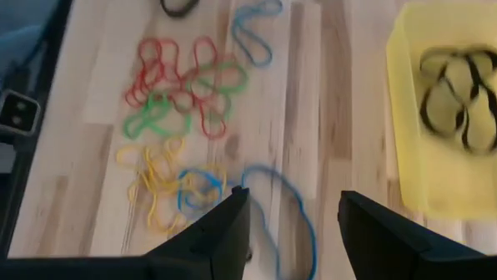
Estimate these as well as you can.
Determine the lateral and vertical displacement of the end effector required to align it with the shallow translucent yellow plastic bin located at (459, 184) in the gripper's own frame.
right 221 mm, down 99 mm
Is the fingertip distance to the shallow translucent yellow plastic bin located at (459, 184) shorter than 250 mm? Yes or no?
no
